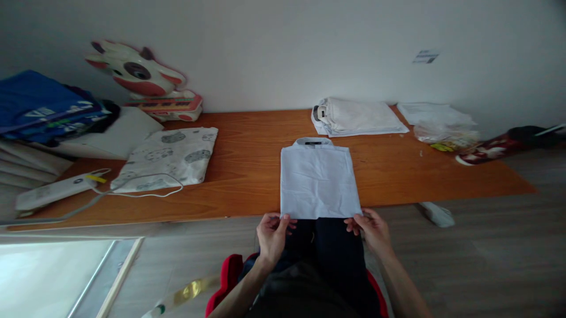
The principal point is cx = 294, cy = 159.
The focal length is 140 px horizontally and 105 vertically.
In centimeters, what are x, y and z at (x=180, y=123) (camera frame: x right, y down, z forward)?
(-51.3, -21.5, 62.0)

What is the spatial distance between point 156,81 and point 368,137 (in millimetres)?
807

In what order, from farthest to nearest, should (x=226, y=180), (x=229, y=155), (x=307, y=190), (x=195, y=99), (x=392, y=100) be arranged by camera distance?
(x=392, y=100) → (x=195, y=99) → (x=229, y=155) → (x=226, y=180) → (x=307, y=190)

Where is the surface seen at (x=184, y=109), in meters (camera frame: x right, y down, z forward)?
(-0.427, -0.261, 0.535)

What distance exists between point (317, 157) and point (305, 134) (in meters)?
0.16

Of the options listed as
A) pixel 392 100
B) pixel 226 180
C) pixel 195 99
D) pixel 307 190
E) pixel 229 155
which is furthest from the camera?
pixel 392 100

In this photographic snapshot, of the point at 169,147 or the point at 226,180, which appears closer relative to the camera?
the point at 226,180

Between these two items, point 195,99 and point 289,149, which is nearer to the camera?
point 289,149

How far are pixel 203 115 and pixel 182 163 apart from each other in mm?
368

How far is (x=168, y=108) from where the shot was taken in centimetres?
53.4

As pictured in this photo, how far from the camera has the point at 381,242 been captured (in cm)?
31.5

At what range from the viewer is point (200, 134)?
54.4cm

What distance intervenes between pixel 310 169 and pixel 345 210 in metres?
0.18

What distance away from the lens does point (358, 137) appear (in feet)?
1.83

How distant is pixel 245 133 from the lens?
56.8 cm

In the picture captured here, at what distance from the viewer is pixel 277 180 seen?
44.5 centimetres

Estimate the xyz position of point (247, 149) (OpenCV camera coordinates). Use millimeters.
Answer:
(-175, -53, 519)

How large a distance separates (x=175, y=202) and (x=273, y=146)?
38.1 cm

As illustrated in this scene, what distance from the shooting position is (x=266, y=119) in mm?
622

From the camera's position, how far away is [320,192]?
39.6 centimetres

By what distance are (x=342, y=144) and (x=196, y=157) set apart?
53.0 centimetres

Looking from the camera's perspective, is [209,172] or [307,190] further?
[209,172]

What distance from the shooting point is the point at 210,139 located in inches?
20.84
